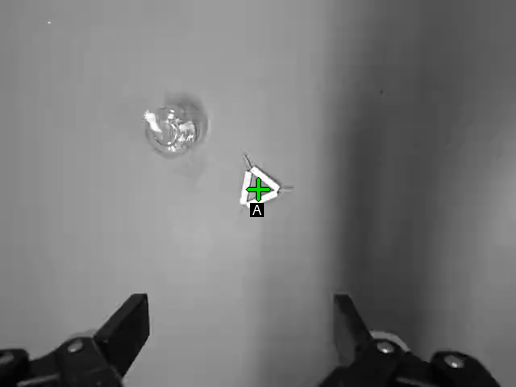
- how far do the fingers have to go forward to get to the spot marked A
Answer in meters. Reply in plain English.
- Along the gripper's pointing direction, the spot marked A lies ahead of the fingertips by 0.381 meters.
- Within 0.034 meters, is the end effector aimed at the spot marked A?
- Yes
